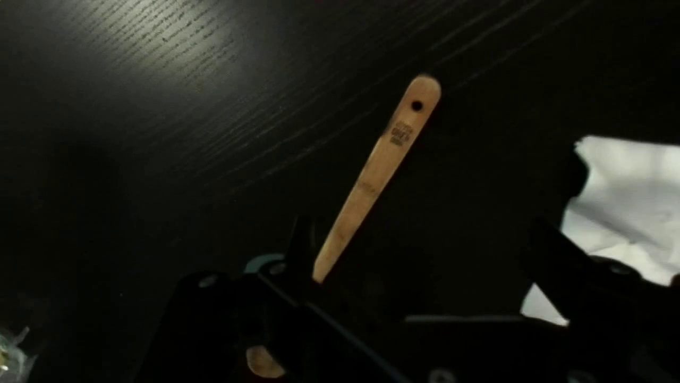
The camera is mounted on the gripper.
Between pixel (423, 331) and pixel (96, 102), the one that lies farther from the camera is pixel (96, 102).
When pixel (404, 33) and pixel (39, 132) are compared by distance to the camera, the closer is pixel (404, 33).
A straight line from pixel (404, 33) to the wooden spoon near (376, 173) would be 94 mm long.
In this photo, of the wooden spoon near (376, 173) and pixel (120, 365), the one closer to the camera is the wooden spoon near (376, 173).
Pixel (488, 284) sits 312 mm from the camera.
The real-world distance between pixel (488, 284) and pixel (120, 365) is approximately 373 mm.
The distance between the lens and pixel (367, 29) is 256 mm.
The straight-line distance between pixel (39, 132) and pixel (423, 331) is 358 mm.
